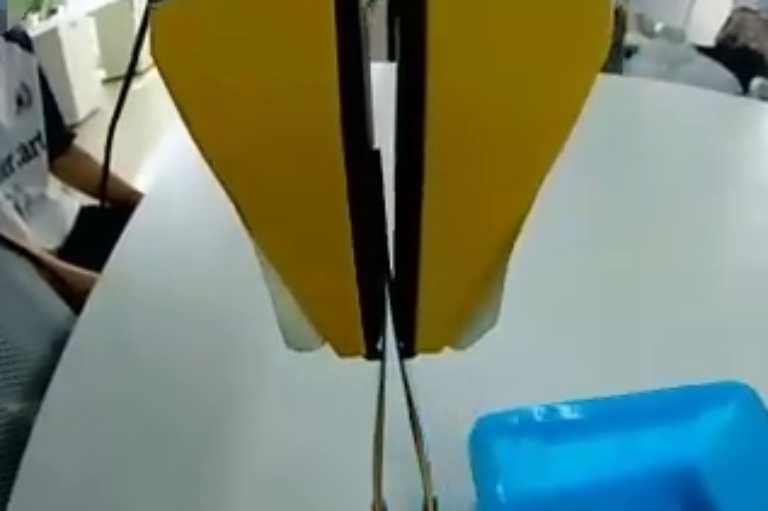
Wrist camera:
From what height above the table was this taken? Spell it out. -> Seven inches.
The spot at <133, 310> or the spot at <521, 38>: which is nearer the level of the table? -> The spot at <133, 310>.
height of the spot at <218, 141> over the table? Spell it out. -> Seven inches.
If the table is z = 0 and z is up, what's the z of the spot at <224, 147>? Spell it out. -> Seven inches.
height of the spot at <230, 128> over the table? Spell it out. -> Seven inches.
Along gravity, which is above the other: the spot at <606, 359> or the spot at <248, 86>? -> The spot at <248, 86>.
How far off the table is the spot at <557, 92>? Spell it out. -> Seven inches.
